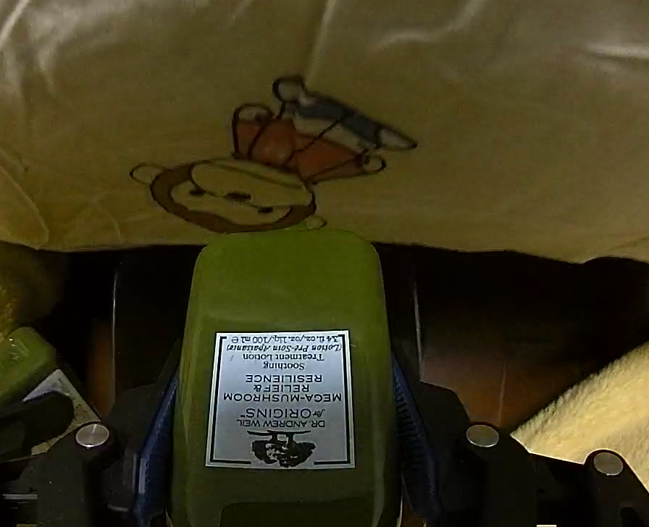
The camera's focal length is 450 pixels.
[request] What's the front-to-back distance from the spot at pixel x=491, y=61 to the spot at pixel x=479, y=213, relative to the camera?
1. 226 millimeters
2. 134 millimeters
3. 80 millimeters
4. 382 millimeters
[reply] 3
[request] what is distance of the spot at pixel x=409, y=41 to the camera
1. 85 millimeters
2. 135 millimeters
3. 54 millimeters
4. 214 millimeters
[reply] 1
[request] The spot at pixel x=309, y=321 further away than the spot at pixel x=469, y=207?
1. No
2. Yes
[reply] 1
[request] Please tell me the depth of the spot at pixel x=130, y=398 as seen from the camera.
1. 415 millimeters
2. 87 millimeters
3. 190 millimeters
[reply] 2
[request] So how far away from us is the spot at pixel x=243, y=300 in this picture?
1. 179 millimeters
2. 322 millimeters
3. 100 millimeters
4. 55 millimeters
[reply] 3
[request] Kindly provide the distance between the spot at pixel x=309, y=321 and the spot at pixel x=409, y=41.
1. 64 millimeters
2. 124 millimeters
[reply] 1
